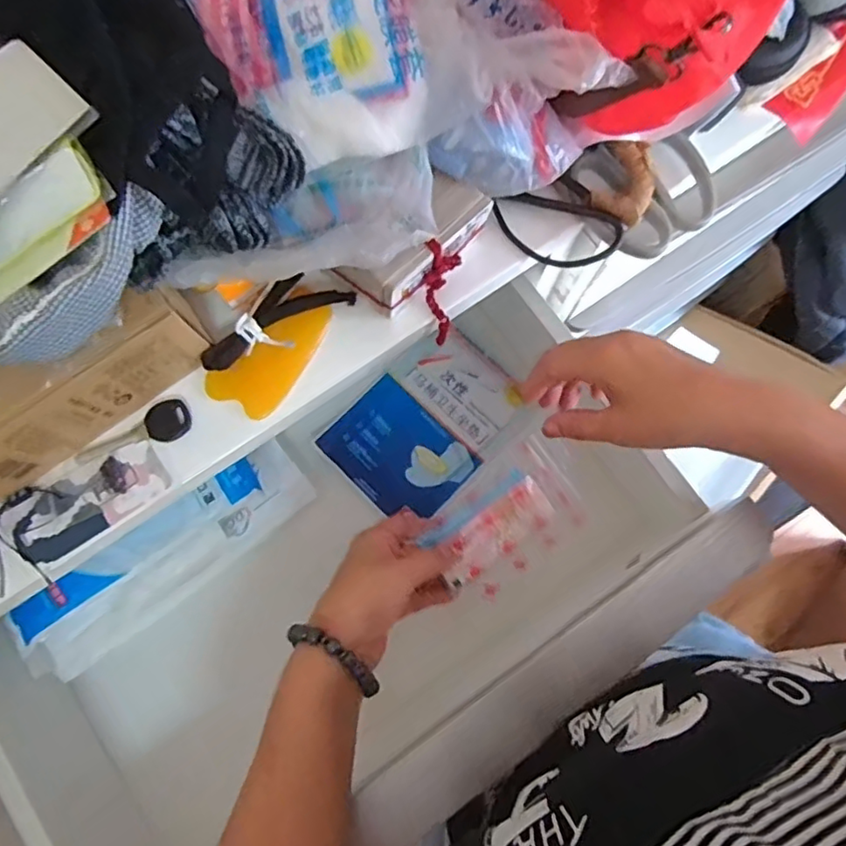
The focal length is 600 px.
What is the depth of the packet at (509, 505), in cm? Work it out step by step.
Opposite edges: (444, 577), (566, 475)
Real size ≈ 12.1 cm
Size in the image = √((566 - 444)² + (577 - 475)²) = 159 px
Depth = focal length · real size / size in the image = 600 · 12.1 / 159 = 45.7 cm
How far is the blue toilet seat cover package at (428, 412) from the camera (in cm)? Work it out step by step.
Opposite edges: (364, 496), (498, 365)
Real size ≈ 17.2 cm
Size in the image = √((498 - 364)² + (496 - 365)²) = 187 px
Depth = focal length · real size / size in the image = 600 · 17.2 / 187 = 55.2 cm
